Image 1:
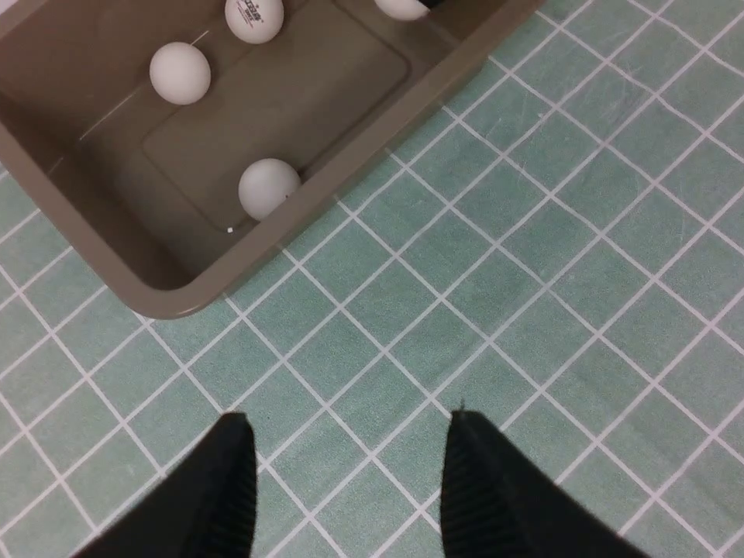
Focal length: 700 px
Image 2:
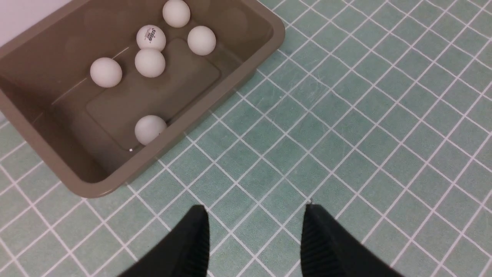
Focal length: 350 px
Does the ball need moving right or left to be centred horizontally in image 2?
right
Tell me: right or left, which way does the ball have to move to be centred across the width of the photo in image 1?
right
